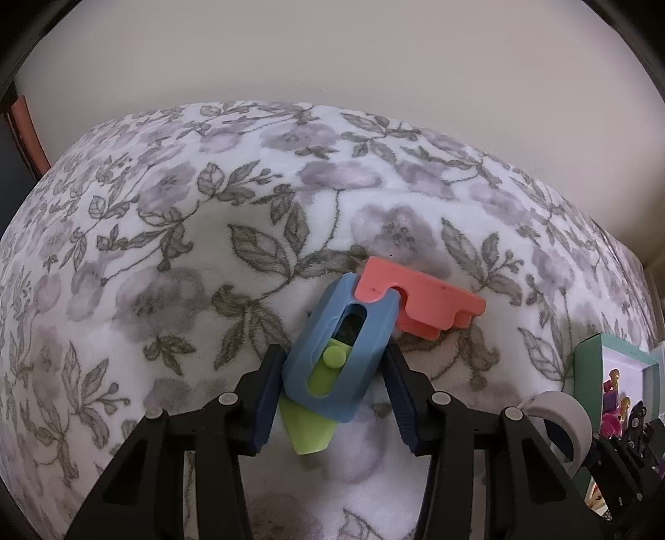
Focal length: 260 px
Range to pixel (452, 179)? 204 mm
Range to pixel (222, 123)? 239 mm
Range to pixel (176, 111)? 272 mm
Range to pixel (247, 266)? 148 mm
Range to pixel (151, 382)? 109 mm
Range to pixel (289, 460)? 99 mm
